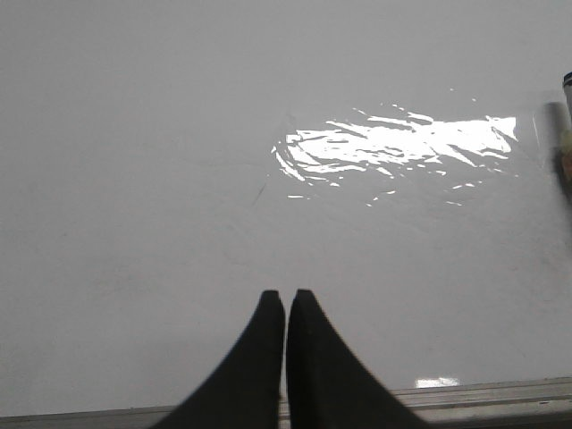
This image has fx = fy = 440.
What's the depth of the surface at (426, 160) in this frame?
30.1 centimeters
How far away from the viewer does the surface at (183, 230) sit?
27.9 centimeters
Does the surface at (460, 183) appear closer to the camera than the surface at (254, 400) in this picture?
no
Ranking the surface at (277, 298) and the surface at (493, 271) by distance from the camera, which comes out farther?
the surface at (493, 271)
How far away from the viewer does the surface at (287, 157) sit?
30.0 centimeters
